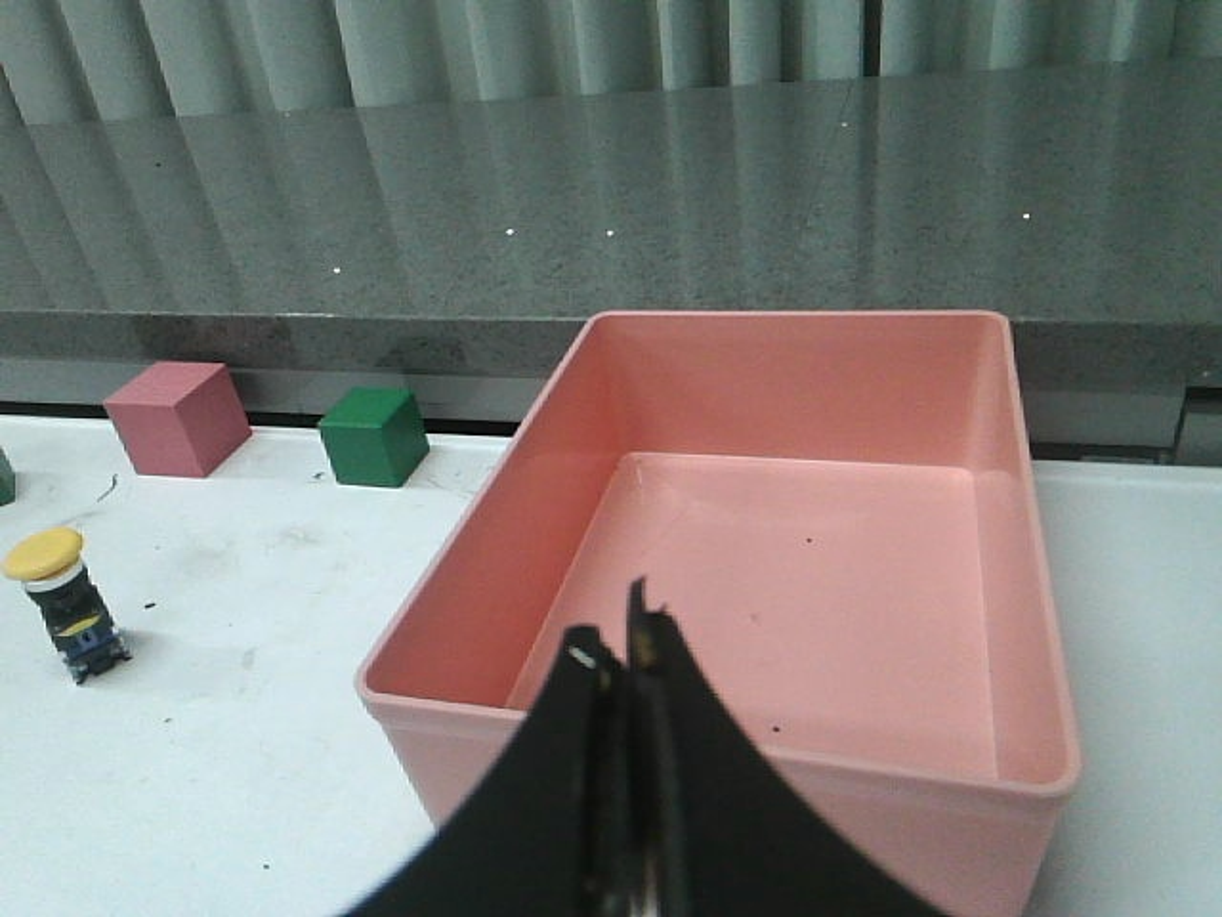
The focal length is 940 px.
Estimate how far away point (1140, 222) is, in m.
0.623
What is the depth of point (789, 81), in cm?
111.0
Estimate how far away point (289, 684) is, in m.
0.492
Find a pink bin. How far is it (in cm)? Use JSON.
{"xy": [812, 476], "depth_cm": 57.8}
